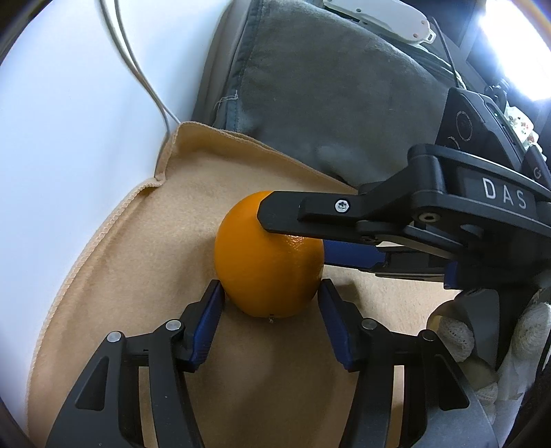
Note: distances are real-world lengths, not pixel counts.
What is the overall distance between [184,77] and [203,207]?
0.116 meters

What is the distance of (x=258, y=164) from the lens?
7.85 inches

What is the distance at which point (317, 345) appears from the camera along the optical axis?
0.395ft

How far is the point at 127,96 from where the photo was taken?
8.4 centimetres

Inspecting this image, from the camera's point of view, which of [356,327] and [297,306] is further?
[297,306]

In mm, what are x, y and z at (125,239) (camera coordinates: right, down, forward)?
(-99, 7, 118)

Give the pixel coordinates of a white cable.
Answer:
(137, 69)

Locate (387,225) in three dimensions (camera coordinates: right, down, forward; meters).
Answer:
(0.039, -0.001, 0.064)

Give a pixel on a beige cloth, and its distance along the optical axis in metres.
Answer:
(137, 275), 0.108 metres

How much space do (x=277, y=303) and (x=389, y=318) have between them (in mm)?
118

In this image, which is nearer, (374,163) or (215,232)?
(215,232)

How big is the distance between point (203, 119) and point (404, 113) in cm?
20.6

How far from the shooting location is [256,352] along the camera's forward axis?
107mm

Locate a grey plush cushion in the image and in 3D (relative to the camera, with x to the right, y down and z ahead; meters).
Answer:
[327,86], at (0.055, -0.139, 0.167)

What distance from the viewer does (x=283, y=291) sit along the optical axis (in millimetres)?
96

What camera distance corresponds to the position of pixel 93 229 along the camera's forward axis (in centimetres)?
9.9

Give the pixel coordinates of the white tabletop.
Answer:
(69, 120)

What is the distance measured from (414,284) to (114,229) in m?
0.278

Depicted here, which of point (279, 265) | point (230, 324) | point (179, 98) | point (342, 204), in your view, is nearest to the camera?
point (342, 204)

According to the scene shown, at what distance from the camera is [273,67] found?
6.30 inches

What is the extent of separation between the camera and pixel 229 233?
101 millimetres
